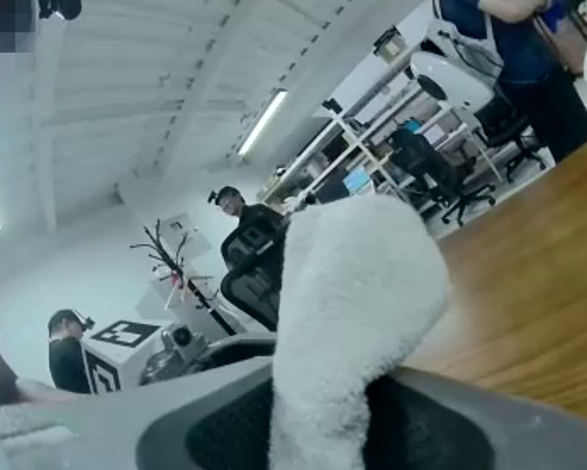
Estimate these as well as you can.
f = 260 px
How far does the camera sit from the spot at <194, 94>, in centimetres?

255.9 cm

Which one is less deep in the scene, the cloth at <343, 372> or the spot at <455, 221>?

the cloth at <343, 372>

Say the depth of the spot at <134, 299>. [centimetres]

255.2 cm

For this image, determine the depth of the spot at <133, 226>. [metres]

2.971 m

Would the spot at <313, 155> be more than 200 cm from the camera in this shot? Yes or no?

yes

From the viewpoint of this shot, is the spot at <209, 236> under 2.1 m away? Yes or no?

no

